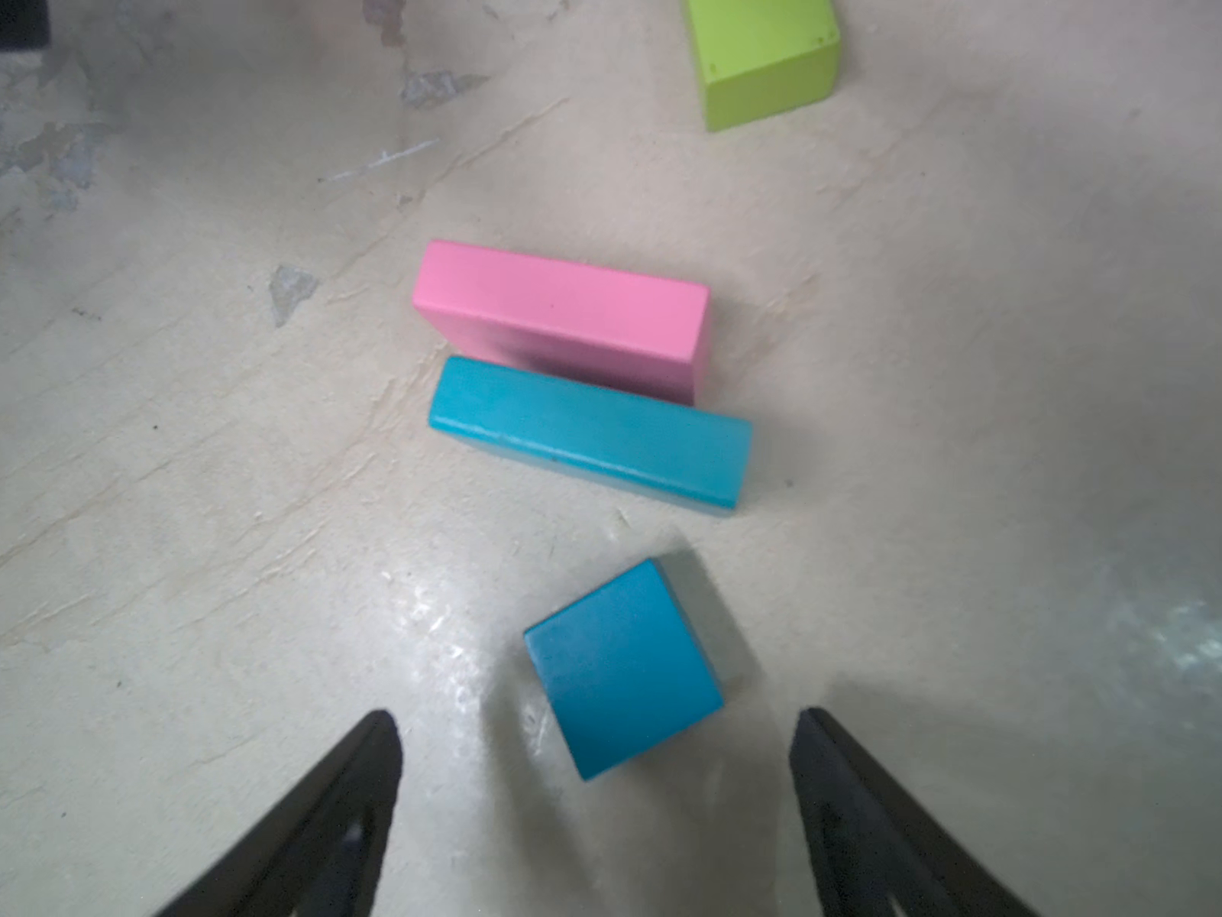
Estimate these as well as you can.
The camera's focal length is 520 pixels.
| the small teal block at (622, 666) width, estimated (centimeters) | 3.0 |
